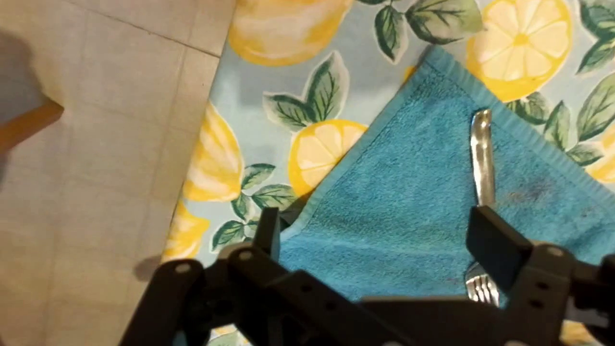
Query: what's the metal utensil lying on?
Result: the blue towel
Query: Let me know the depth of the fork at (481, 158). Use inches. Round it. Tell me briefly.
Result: Its depth is about 11 inches.
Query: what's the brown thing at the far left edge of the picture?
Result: It's a tapered piece that looks like wood, possibly a furniture leg, just above the tiled floor.
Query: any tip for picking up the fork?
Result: Close the fingers across the middle of its handle and lift gently so you don't pinch up the cloth beneath.
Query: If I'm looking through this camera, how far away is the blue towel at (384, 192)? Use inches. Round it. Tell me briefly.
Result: Close to 11 inches.
